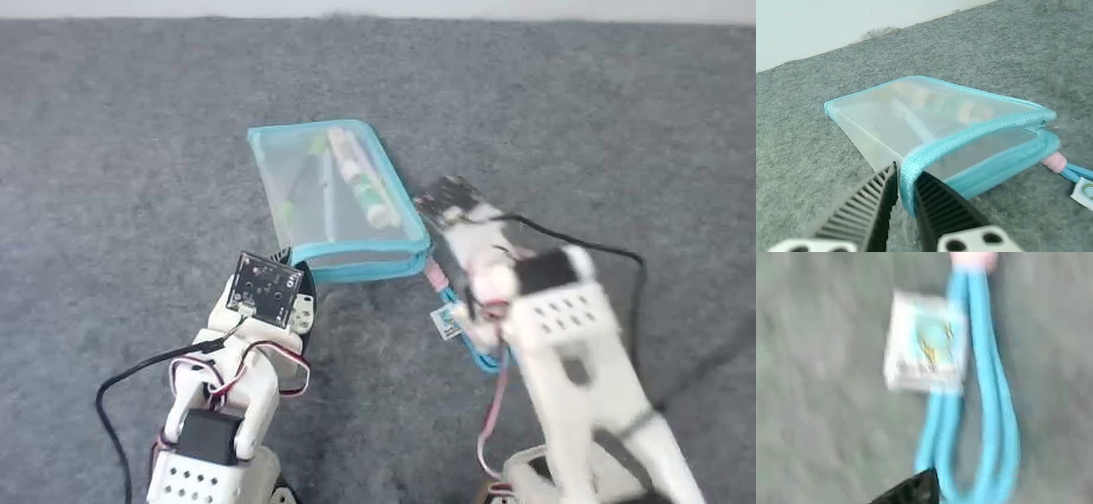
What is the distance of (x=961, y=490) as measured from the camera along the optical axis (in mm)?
184

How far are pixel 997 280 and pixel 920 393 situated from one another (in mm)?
51

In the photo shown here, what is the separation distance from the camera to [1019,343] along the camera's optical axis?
0.17 meters

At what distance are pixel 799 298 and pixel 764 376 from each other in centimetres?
3.2

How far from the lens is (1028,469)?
181 mm

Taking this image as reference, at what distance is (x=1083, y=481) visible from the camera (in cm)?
18.1

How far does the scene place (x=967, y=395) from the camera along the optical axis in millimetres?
177

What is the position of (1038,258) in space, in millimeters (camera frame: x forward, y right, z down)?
(168, 41, -43)

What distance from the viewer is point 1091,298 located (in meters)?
0.17

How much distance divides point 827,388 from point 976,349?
5.7 cm

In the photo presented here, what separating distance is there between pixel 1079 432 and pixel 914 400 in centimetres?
6.6

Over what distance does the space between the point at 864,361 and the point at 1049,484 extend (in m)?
0.09

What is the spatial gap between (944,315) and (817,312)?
0.05 metres

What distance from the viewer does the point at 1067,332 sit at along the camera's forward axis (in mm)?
172

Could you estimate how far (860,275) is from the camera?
0.17 m

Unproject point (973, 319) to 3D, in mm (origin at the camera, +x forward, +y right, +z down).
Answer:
(170, 18, -21)

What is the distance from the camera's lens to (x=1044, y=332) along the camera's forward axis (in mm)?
173

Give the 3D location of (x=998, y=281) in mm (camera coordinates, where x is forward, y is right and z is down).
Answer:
(170, 27, -35)
